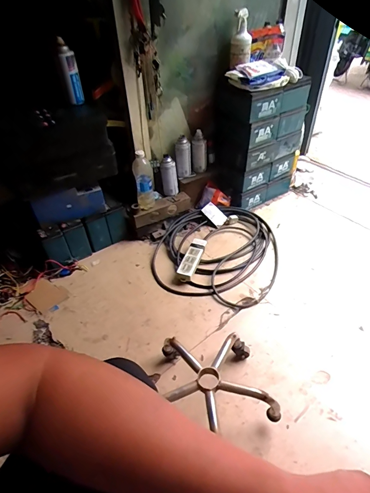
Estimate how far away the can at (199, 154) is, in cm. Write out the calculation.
Edges: (198, 128), (199, 173)
Real size ≈ 18.0 cm
Size in pixels = sqrt((199 - 198)^2 + (173 - 128)^2) = 45 px
Focal length ≈ 320 px
Depth = focal length * real size / size in pixels = 320 * 18.0 / 45 = 128.0 cm
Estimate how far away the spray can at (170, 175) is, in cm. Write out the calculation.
Edges: (166, 154), (172, 196)
Real size ≈ 16.7 cm
Size in pixels = sqrt((172 - 166)^2 + (196 - 154)^2) = 42 px
Depth = focal length * real size / size in pixels = 320 * 16.7 / 42 = 127.2 cm
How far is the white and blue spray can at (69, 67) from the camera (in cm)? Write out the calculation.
Edges: (60, 37), (78, 105)
Real size ≈ 21.9 cm
Size in pixels = sqrt((78 - 60)^2 + (105 - 37)^2) = 70 px
Depth = focal length * real size / size in pixels = 320 * 21.9 / 70 = 100.1 cm
